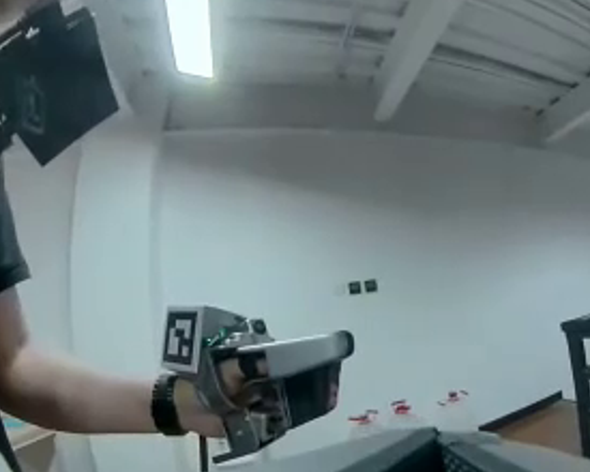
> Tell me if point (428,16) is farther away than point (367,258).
No.
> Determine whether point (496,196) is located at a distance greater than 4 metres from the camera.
No.
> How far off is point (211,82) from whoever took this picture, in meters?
2.63 metres.
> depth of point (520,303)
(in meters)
2.26 metres.
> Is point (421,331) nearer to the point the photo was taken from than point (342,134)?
Yes.
